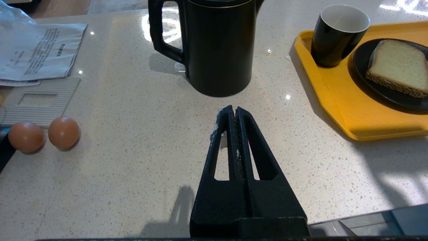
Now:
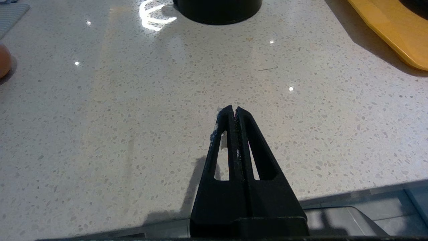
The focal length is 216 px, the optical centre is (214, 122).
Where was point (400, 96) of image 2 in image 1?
[339, 158]
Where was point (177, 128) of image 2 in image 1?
[193, 183]
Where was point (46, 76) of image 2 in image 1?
[102, 141]
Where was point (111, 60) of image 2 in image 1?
[145, 128]
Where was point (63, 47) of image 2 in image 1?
[110, 116]
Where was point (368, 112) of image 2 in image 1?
[316, 170]
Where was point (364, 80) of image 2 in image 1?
[317, 146]
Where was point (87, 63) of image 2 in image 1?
[129, 130]
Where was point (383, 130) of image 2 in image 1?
[324, 184]
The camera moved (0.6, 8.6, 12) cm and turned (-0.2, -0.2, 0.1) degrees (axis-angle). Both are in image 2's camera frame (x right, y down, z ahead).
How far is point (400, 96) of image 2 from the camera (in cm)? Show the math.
Match in image 1: (339, 158)
Lens distortion: small
Corrected for the turn = (339, 158) rotated by (0.2, 0.2, -0.1) degrees = (340, 157)
Parallax in y = 157 − 96 = 61 px
Pixels from centre = 157 − 122 = 35 px
Depth = (focal length × move down − pixels from centre × move ahead) ÷ parallax = (216 × 8.6 − 35 × 12) ÷ 61 = (1857.6 − 420) ÷ 61 = 1437.6 ÷ 61 = 23.6 cm
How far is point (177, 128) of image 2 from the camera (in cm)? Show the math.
Match in image 1: (193, 183)
Lens distortion: small
Corrected for the turn = (193, 183) rotated by (0.2, 0.2, -0.1) degrees = (194, 182)
Parallax in y = 182 − 128 = 54 px
Pixels from centre = 182 − 122 = 60 px
Depth = (focal length × move down − pixels from centre × move ahead) ÷ parallax = (216 × 8.6 − 60 × 12) ÷ 54 = (1857.6 − 720) ÷ 54 = 1137.6 ÷ 54 = 21.1 cm
